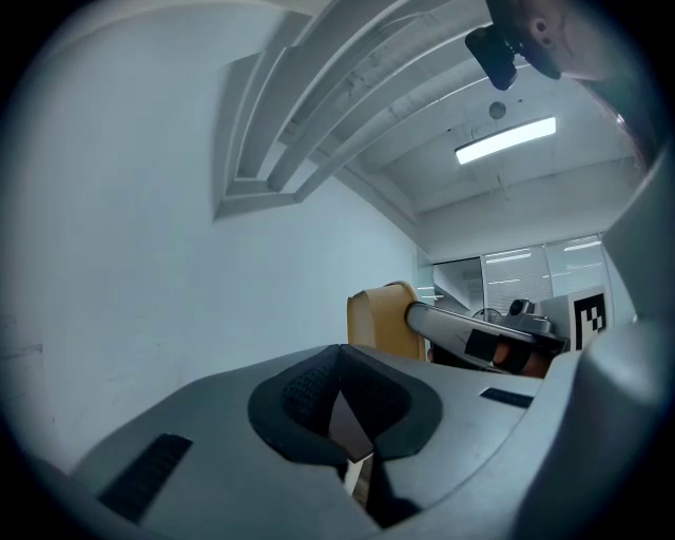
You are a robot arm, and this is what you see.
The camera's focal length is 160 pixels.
What's the distance from my viewpoint to the point at column 379, row 314 (meters)? Digits only. 0.15
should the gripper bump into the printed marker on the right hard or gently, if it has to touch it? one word gently
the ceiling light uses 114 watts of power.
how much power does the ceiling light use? 114 watts
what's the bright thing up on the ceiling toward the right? it's a ceiling light that's switched on.
Let me know the depth of pixel column 369, row 272. Answer in meters. Digits only. 1.84
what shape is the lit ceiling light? it's a long, thin rectangle.
Is pixel column 283, row 149 farther from the camera than pixel column 431, row 214, or is it the other way around? pixel column 431, row 214
